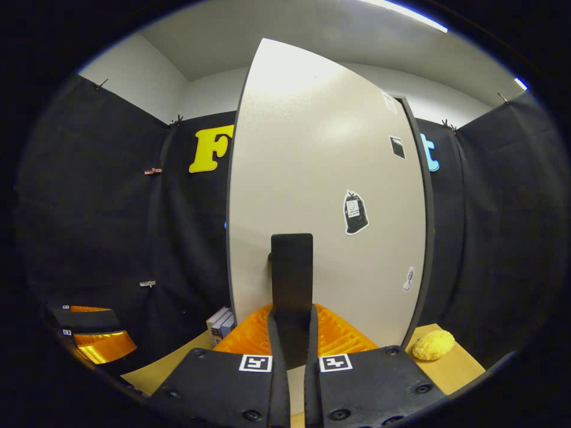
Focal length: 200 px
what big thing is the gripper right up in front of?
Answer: a tall white door or panel
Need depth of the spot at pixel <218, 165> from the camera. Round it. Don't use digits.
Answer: Ninety-one centimetres
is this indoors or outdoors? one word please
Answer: indoors
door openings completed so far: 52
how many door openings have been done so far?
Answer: 52 door openings
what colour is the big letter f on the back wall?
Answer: the letter f is yellow.
